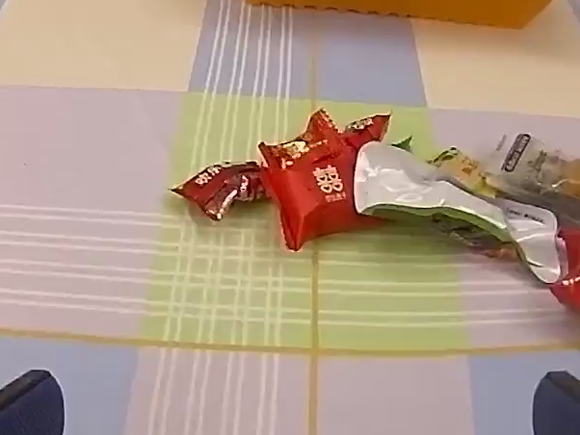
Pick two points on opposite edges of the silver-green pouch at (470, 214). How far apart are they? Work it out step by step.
True span ≈ 11.3 cm
Edge pixels: (354, 170), (560, 248)
Span in the image = √((560 − 354)² + (248 − 170)²) = 220 px
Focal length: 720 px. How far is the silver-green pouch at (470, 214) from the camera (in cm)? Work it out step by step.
Distance = focal length × true span / span in the image = 720 × 11.3 / 220 = 37.0 cm
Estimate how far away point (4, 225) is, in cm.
34.4
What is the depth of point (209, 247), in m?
0.350
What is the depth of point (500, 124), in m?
0.439
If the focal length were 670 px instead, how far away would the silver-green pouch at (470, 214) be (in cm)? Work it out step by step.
Distance = focal length × true span / span in the image = 670 × 11.3 / 220 = 34.4 cm
